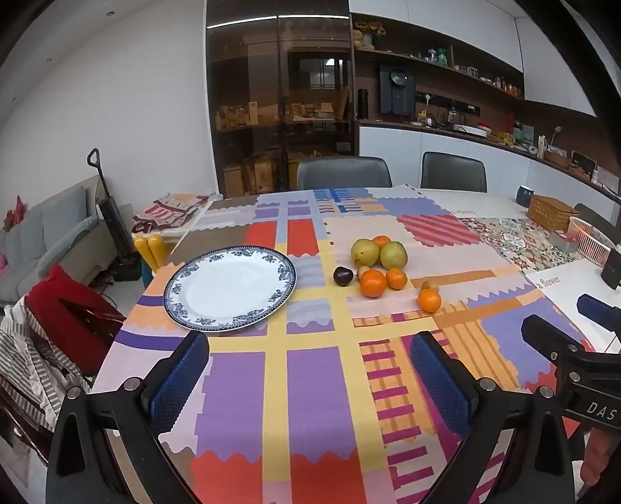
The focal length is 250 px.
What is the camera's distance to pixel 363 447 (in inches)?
6.50

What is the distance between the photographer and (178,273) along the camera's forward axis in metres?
0.392

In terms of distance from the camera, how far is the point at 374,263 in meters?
0.423

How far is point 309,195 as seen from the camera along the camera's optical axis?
2.587 feet

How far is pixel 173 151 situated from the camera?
1486 millimetres

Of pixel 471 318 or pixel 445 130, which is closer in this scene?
pixel 471 318

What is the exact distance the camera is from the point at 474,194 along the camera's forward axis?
853mm

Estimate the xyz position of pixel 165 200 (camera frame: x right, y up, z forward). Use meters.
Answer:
(-1.037, 0.384, 1.512)

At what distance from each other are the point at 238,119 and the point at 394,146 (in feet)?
3.074

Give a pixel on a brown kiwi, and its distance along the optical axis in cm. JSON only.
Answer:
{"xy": [430, 285], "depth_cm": 32.7}

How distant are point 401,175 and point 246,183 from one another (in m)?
0.973

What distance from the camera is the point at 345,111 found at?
4.123 feet

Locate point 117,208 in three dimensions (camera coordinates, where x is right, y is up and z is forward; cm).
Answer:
(-154.8, 37.3, 149.6)

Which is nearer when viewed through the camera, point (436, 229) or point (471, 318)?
point (471, 318)

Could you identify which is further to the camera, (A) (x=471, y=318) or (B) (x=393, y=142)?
(B) (x=393, y=142)

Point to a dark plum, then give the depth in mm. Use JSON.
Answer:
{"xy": [343, 276], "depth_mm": 364}

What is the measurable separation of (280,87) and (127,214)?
1585 millimetres

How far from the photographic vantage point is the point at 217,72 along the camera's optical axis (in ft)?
3.564

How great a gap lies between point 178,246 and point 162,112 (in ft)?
4.923
